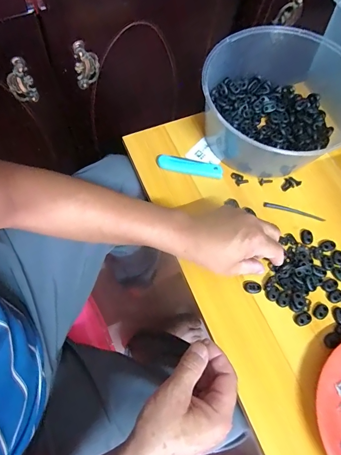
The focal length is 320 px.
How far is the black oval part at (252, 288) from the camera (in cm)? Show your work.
Edge pixels: (243, 287), (262, 287)
Actual size across the line of sight ≈ 2.5 cm
Size in the image = 262 − 243 = 19 px
Depth = focal length × actual size / size in the image = 320 × 2.5 / 19 = 42.1 cm
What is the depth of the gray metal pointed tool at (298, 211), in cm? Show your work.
Edge pixels: (263, 203), (325, 219)
Actual size across the line of sight ≈ 9.5 cm
Size in the image = √((325 − 263)² + (219 − 203)²) = 64 px
Depth = focal length × actual size / size in the image = 320 × 9.5 / 64 = 47.5 cm
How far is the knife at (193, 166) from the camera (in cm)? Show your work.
Edge pixels: (156, 160), (222, 173)
Actual size across the line of sight ≈ 10.6 cm
Size in the image = √((222 − 156)² + (173 − 160)²) = 67 px
Depth = focal length × actual size / size in the image = 320 × 10.6 / 67 = 50.6 cm
